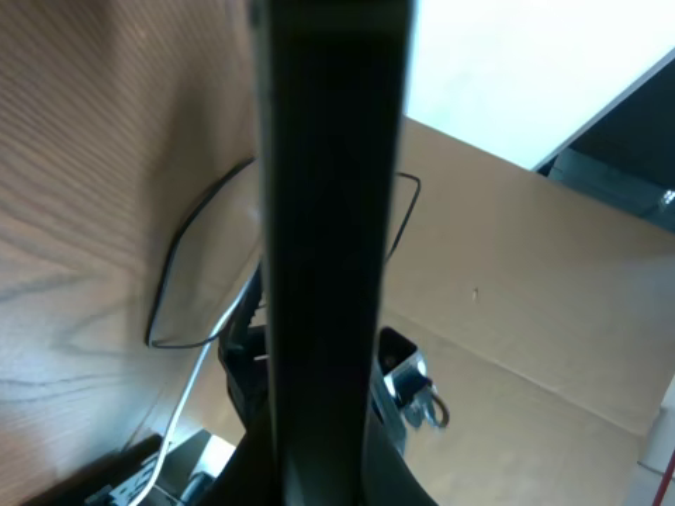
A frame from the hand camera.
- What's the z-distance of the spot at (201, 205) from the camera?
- 37.8 centimeters
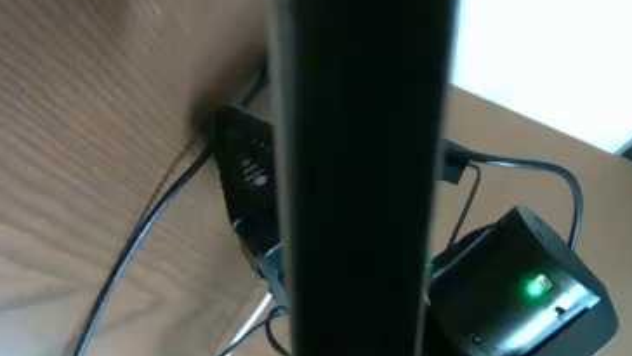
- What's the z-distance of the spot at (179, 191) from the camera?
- 34.7 centimeters
